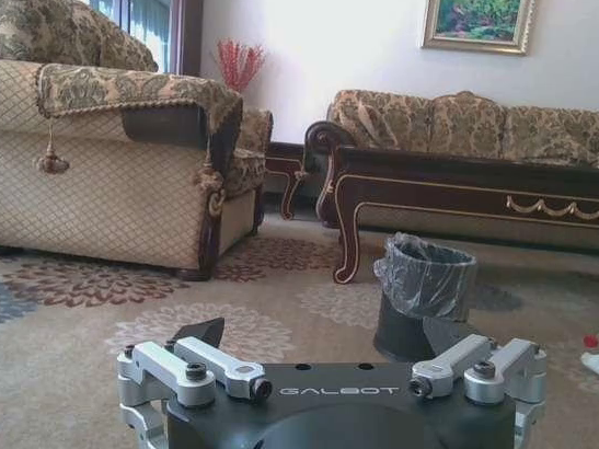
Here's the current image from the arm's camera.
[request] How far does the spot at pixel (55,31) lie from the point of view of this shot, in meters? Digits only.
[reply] 1.491
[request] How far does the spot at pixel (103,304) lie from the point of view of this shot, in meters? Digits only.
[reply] 1.235
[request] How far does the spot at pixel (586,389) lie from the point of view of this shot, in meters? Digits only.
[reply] 0.994
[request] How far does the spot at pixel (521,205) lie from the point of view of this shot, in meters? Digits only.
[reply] 1.533
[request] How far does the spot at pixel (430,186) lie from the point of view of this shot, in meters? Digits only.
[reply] 1.554
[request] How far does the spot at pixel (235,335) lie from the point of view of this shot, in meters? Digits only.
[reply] 1.123
